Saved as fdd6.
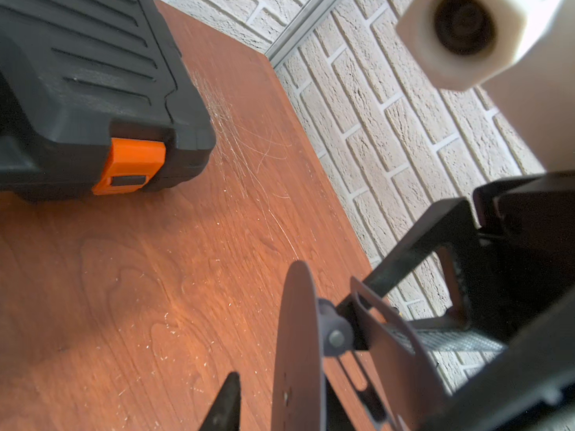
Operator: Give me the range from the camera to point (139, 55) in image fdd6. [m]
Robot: Roughly 0.189 m.
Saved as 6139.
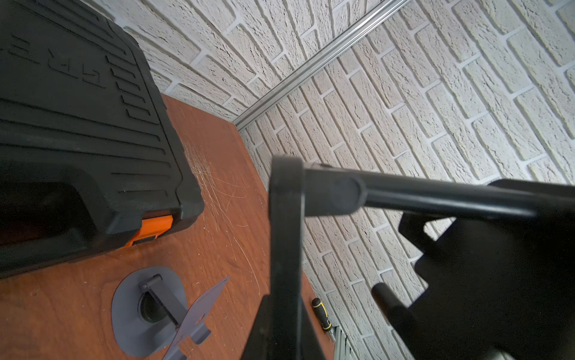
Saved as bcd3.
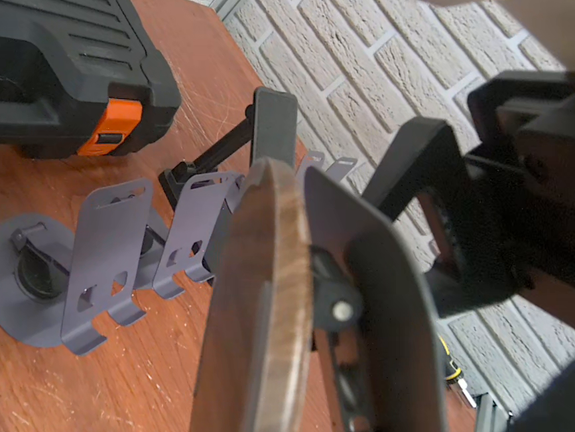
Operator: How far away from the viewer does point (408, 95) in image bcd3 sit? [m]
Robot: Roughly 0.721 m.
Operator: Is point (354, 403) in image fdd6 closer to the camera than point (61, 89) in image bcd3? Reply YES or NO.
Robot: NO.
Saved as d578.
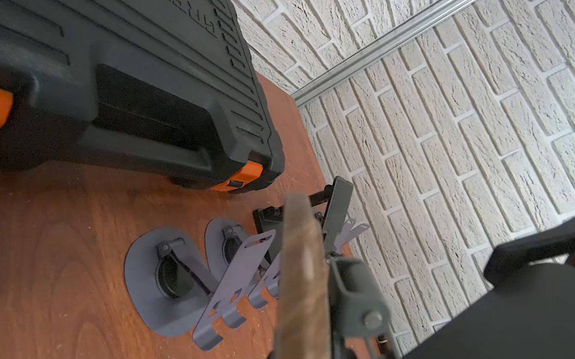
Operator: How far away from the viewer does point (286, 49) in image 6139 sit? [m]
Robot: Roughly 0.543 m.
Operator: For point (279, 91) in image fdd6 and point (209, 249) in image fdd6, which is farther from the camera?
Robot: Point (279, 91) in image fdd6.
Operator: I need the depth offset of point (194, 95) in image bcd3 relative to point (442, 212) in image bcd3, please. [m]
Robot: Roughly 0.350 m.
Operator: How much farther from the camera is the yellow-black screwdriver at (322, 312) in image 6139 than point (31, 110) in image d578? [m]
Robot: 0.384 m.
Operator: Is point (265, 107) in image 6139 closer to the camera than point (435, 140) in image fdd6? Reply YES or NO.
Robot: NO.
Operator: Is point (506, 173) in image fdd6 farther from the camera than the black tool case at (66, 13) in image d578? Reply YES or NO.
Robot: YES.
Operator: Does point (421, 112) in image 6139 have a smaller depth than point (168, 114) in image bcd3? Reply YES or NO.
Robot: NO.
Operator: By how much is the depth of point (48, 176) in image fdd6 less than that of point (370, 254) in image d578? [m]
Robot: 0.621 m.
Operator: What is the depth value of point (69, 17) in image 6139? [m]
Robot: Roughly 0.211 m.
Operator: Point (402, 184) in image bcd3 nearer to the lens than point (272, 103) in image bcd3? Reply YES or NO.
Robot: YES.
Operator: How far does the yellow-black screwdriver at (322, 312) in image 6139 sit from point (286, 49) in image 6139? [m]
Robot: Roughly 0.671 m.
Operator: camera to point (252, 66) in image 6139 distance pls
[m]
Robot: Roughly 0.536 m.
